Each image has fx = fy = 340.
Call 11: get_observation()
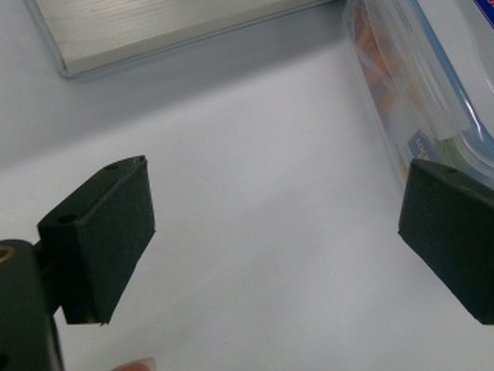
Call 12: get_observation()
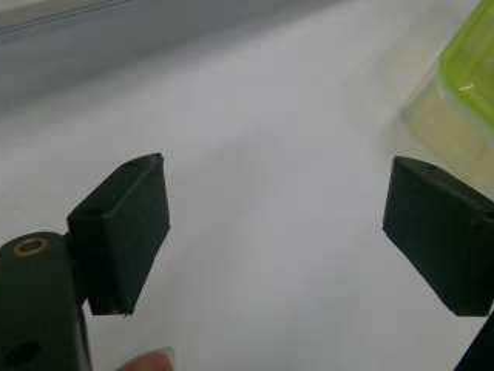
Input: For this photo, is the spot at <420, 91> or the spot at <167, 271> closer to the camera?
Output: The spot at <167, 271>.
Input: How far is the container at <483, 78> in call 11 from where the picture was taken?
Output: ~14.8 centimetres.
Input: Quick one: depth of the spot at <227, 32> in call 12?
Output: ~22.5 centimetres.
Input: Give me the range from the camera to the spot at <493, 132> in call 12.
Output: ~19.0 centimetres.
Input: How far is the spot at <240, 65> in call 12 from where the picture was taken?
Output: ~21.7 centimetres.
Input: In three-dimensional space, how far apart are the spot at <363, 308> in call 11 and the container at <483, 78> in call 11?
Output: ~12.1 centimetres.
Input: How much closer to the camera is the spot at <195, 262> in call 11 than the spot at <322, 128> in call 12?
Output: 5.2 centimetres.
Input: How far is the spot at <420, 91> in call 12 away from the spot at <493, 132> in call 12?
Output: ~8.3 centimetres.
